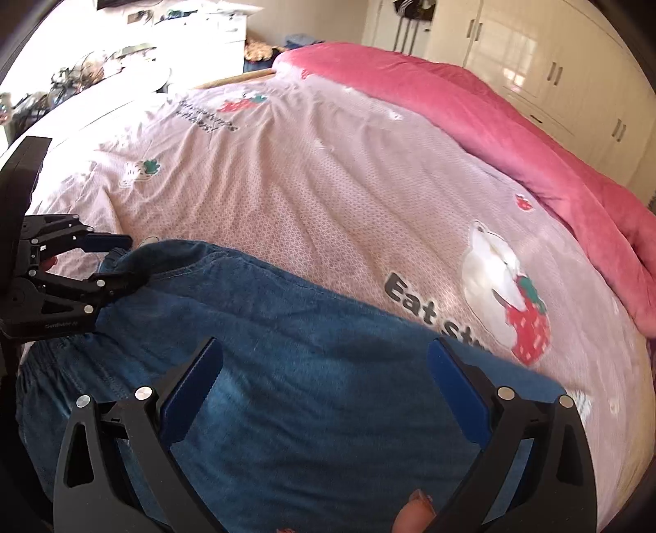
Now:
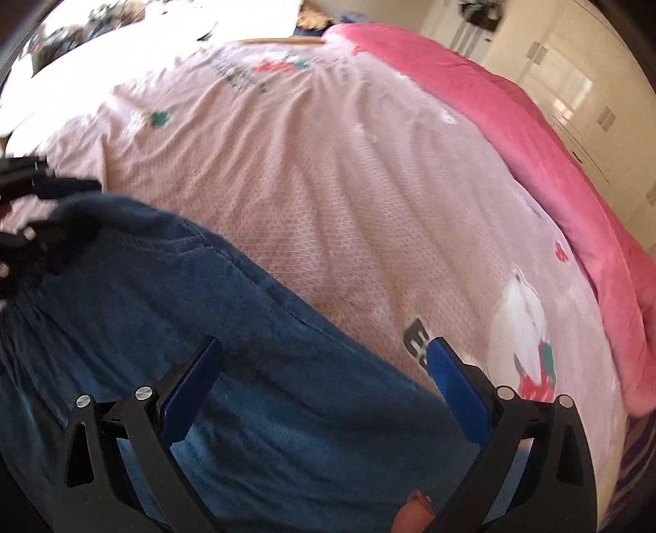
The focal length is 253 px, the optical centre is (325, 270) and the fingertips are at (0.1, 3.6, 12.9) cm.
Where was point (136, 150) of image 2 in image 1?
[139, 194]
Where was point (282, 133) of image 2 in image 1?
[256, 160]
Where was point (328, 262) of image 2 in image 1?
[312, 244]
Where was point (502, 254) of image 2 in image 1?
[462, 214]
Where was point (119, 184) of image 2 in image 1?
[131, 223]
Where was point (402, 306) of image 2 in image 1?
[379, 266]
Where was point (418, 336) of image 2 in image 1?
[397, 286]
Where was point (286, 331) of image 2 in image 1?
[291, 293]
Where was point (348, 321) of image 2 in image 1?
[336, 283]
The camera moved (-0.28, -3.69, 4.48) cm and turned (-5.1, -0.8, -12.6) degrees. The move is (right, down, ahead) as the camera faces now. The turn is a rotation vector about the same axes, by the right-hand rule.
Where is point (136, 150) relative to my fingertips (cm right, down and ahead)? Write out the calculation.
Same point in image 1: (139, 194)
Lens distortion: too large to triangulate
Depth by eye ≈ 17.9 cm
Right of the camera ≈ -19.0 cm
Down from the camera ≈ -12.1 cm
From the fingertips = (right, down, depth) - fingertips = (-19.0, -12.1, 17.9) - (0.1, 3.6, 12.9) = (-19.1, -15.7, 5.0) cm
Between the fingers? no
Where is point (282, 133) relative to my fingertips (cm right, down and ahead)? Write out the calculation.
Same point in image 1: (256, 160)
Lens distortion: too large to triangulate
Depth by eye ≈ 22.8 cm
Right of the camera ≈ -4.4 cm
Down from the camera ≈ -14.0 cm
From the fingertips = (right, down, depth) - fingertips = (-4.4, -14.0, 22.8) - (0.1, 3.6, 12.9) = (-4.5, -17.6, 9.9) cm
Between the fingers? no
